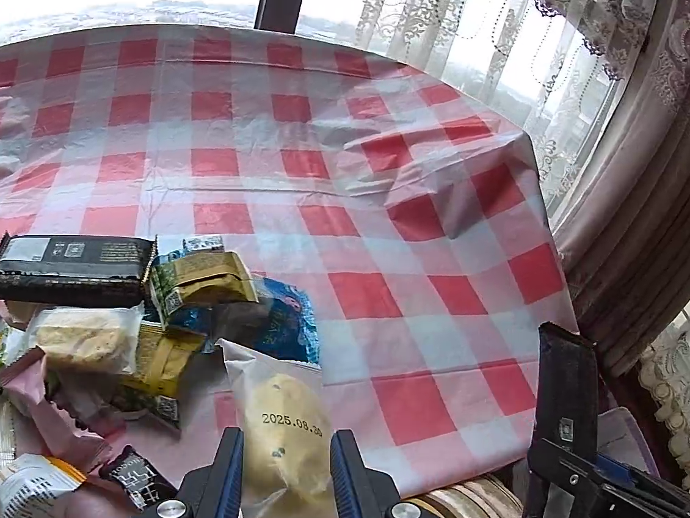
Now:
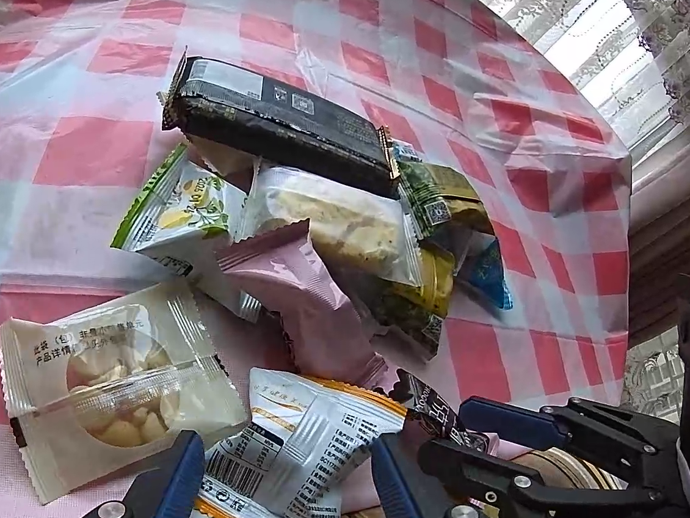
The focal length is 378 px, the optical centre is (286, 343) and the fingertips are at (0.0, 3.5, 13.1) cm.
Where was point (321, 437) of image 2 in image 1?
[15, 487]
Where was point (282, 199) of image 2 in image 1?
[38, 334]
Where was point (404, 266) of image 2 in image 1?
[119, 360]
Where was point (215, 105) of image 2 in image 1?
[8, 277]
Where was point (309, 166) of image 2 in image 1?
[71, 300]
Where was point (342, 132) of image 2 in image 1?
[103, 261]
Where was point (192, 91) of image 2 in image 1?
out of view
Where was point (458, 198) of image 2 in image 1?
[196, 281]
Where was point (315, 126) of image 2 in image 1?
[79, 266]
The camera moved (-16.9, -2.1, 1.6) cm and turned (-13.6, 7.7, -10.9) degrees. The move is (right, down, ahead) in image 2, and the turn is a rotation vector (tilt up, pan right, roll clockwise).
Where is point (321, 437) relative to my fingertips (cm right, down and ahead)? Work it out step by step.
Same point in image 1: (15, 487)
Lens distortion: too large to triangulate
Estimated depth ≈ 11.8 cm
Right of the camera = (x − centre x) × depth ÷ focal length = (321 − 286) × 11.8 ÷ 378 = 1.1 cm
Down from the camera = (y − centre y) × depth ÷ focal length = (437 − 343) × 11.8 ÷ 378 = 2.9 cm
From the fingertips = (right, down, depth) − fingertips = (1.1, 2.9, 11.8) − (0.0, 3.5, 13.1) = (1.1, -0.6, -1.3) cm
Between the fingers? yes
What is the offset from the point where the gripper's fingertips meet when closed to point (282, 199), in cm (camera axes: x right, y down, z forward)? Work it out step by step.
Same point in image 1: (38, 334)
Lens distortion: too large to triangulate
Estimated depth ≈ 15.0 cm
Right of the camera ≈ -0.2 cm
Down from the camera ≈ -6.0 cm
From the fingertips = (right, down, depth) − fingertips = (-0.2, -6.0, 15.0) − (0.0, 3.5, 13.1) = (-0.2, -9.5, 1.9) cm
Between the fingers? no
